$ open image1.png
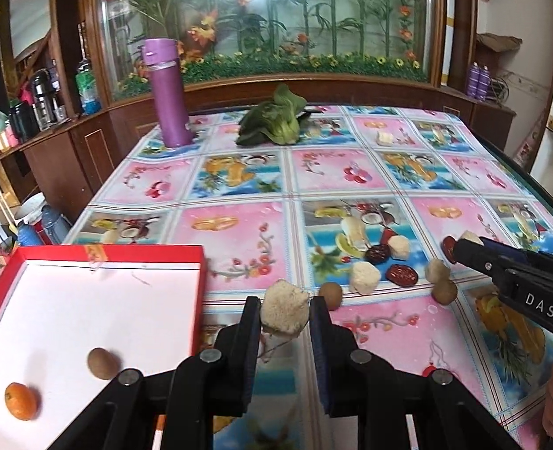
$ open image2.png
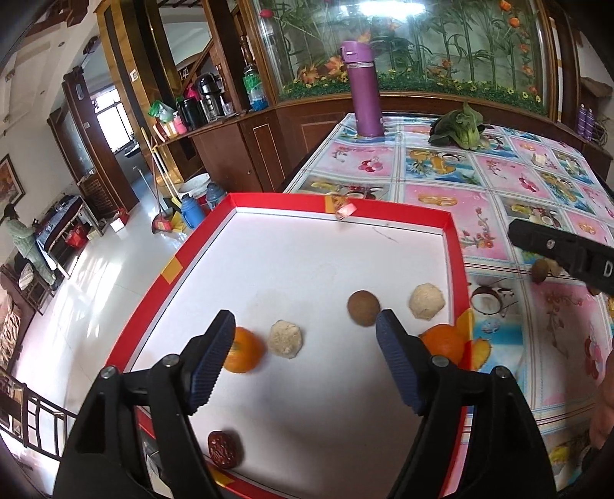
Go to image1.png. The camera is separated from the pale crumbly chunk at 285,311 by 112 mm.
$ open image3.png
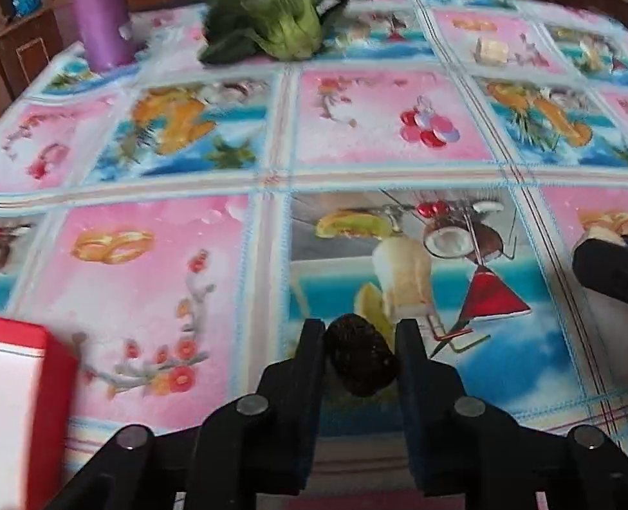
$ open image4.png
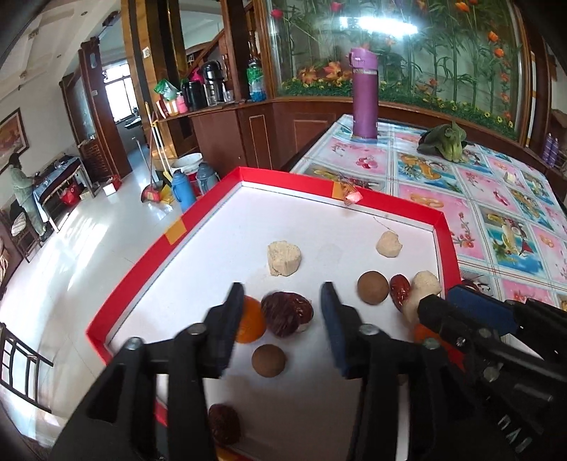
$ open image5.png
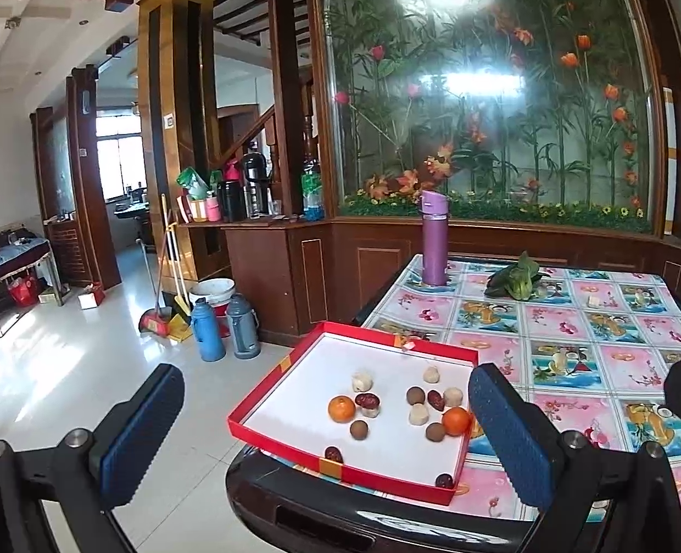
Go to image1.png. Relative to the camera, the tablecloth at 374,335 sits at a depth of 187 mm.
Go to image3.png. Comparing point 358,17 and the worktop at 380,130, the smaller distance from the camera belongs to the worktop at 380,130.
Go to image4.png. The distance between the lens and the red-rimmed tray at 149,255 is 171 mm.
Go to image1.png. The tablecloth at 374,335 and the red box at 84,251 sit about 283 mm from each other.
